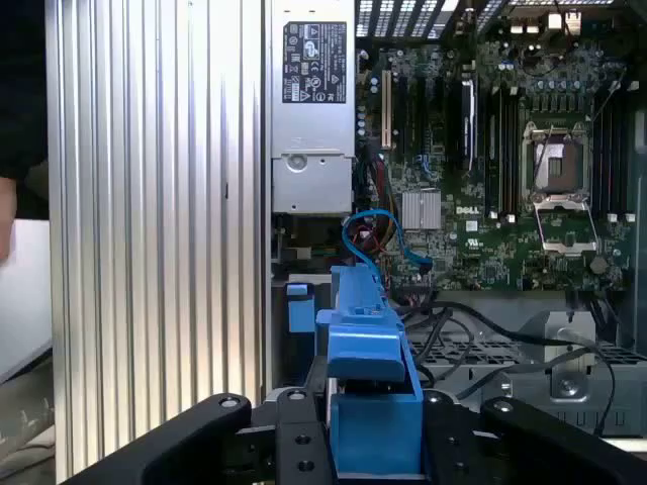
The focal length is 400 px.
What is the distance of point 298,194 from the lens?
0.32 metres

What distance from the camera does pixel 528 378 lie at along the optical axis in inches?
15.26

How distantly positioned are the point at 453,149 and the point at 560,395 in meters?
0.27

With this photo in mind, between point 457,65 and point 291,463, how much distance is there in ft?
1.55

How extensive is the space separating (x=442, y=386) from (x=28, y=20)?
664 mm

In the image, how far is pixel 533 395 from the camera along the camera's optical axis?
0.39 metres

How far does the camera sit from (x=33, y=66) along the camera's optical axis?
525mm

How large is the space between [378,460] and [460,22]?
1.475 ft

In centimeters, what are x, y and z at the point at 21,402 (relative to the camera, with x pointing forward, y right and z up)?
(48.6, -37.0, -19.0)

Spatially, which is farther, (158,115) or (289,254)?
(158,115)

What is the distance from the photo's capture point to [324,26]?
1.031 feet

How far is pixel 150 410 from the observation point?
487 mm

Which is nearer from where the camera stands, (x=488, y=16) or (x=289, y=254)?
(x=289, y=254)

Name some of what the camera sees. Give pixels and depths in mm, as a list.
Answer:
- blue carrier (364,323): 114 mm

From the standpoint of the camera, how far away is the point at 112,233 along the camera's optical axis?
0.48m

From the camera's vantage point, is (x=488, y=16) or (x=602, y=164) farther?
(x=602, y=164)

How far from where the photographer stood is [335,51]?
0.31m

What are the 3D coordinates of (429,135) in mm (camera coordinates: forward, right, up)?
(456, 122, 128)
